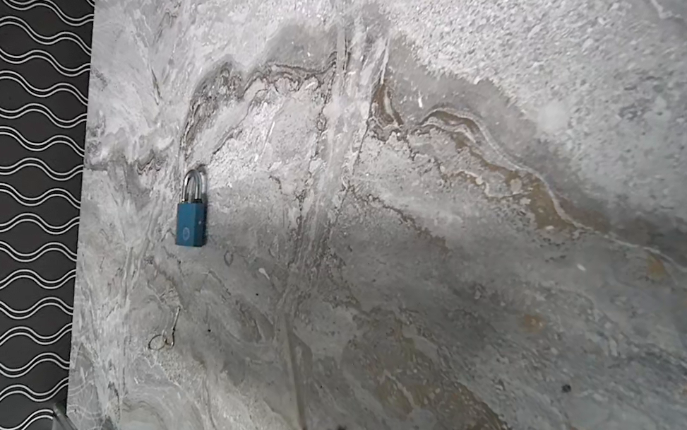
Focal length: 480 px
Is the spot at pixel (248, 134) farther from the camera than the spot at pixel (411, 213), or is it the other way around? the spot at pixel (248, 134)
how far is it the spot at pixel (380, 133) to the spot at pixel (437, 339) around 10.2 cm
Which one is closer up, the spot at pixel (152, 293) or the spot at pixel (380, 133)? the spot at pixel (380, 133)
